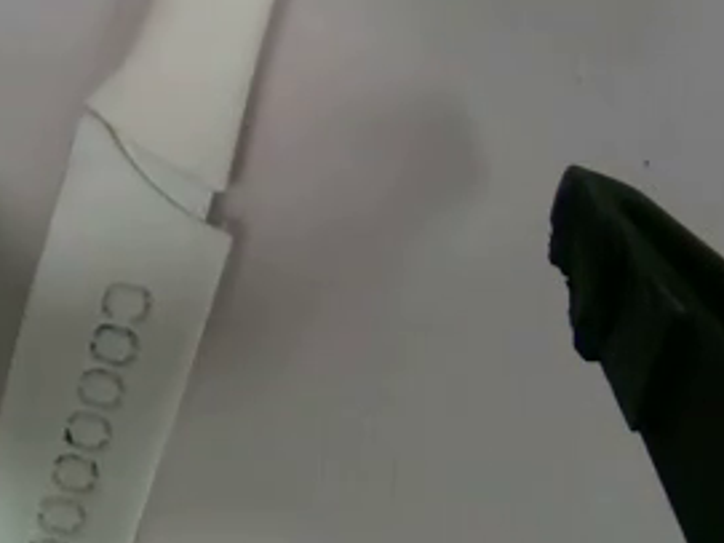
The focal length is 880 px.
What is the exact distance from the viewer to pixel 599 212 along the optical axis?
4.64 inches

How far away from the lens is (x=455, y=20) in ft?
0.457

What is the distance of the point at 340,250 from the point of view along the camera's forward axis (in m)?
0.141

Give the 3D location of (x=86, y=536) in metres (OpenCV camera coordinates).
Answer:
(-0.043, 0.042, 0.134)

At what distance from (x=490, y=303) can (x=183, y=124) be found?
0.058 meters

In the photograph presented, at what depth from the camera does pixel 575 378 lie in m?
0.154

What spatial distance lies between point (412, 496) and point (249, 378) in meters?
0.034

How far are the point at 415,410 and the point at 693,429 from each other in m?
0.053

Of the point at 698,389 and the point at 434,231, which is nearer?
the point at 698,389

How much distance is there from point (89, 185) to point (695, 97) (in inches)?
3.80

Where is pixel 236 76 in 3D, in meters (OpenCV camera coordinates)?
(-0.018, -0.028, 0.124)

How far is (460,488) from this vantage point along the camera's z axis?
0.153 m

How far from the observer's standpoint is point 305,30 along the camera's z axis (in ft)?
0.437

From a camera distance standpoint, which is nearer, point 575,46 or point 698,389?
point 698,389

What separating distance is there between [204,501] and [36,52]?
0.251 ft

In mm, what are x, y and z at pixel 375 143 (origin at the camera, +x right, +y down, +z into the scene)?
(2, -20, 139)

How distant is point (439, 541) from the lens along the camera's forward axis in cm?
15.3

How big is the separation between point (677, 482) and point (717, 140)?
0.223 feet

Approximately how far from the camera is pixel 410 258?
144 millimetres

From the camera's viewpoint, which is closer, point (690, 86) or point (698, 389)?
point (698, 389)

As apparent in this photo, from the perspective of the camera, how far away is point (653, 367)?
0.109m
